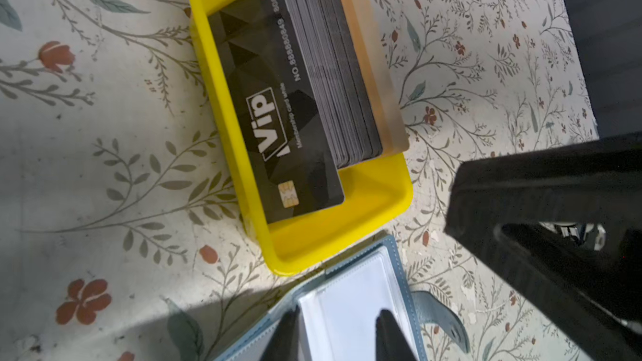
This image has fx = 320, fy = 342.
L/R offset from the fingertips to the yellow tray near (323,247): left 0.005 m
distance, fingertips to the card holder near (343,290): 0.095 m
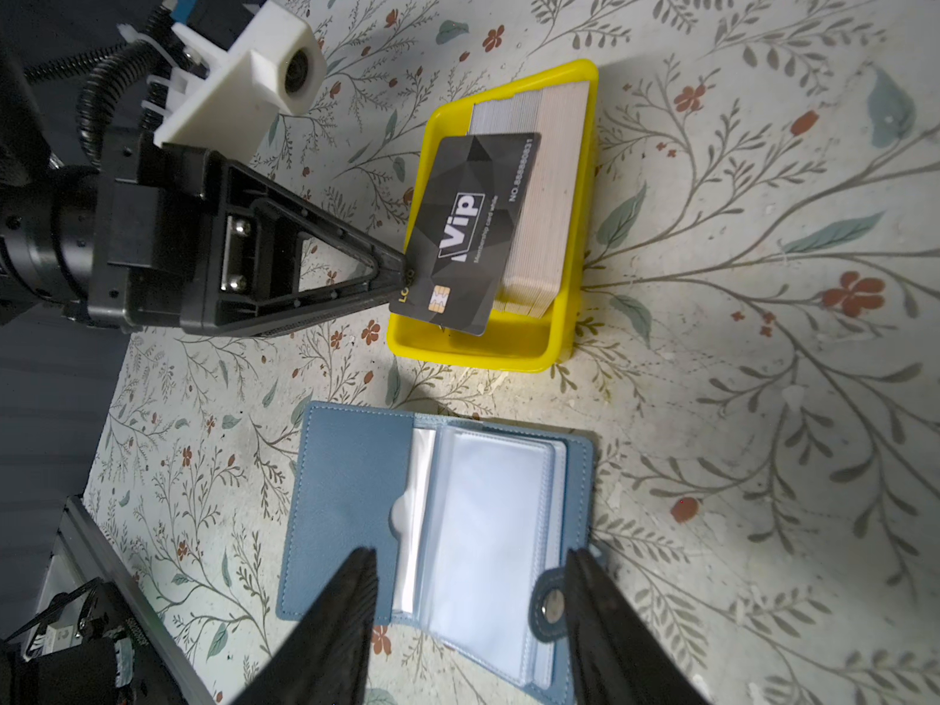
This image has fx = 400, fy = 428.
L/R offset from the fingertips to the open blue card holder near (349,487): left 0.064 m
